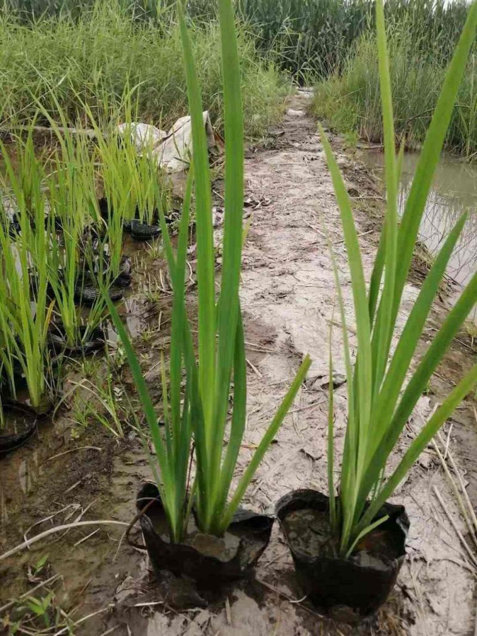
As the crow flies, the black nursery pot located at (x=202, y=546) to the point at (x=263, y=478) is 6.6 in.
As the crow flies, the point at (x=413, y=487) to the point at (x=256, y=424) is 9.0 in.
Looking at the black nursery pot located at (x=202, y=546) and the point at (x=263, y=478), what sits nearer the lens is the black nursery pot located at (x=202, y=546).
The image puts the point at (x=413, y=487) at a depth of 37.1 in.
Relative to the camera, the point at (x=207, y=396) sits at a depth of 28.1 in.
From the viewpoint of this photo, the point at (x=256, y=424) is 40.8 in away.
